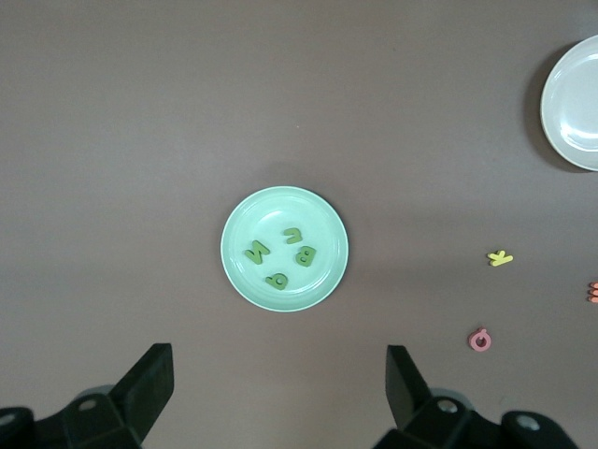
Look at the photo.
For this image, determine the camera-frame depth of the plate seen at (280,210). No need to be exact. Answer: 58 centimeters.
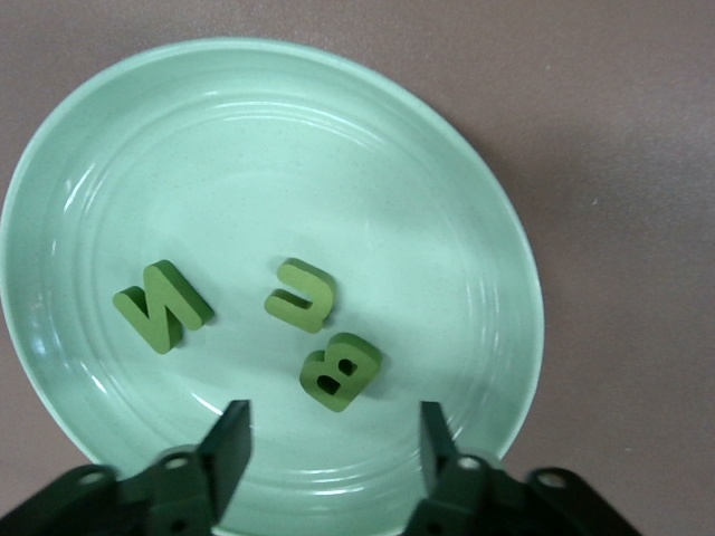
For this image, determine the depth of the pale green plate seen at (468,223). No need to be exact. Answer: 14 centimeters.
